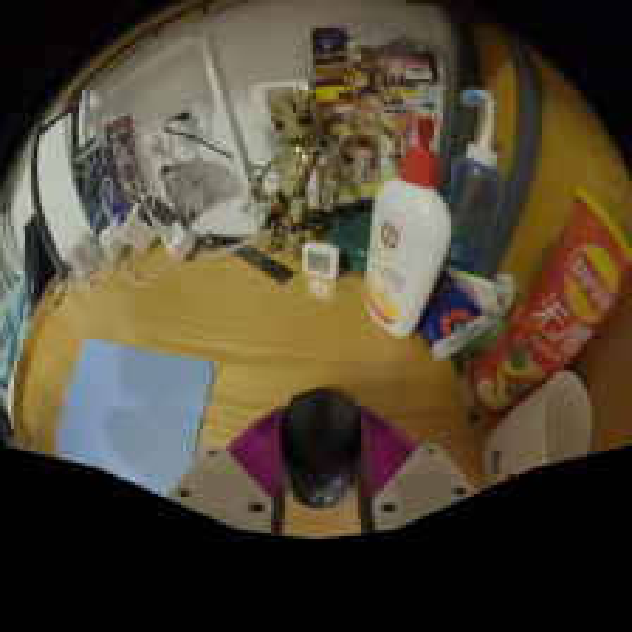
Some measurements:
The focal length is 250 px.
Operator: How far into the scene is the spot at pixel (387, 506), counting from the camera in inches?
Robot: 2.6 in
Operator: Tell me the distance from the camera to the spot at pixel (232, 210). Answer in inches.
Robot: 15.7 in
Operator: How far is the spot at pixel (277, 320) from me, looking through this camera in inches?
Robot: 10.5 in
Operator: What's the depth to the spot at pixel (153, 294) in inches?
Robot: 11.9 in
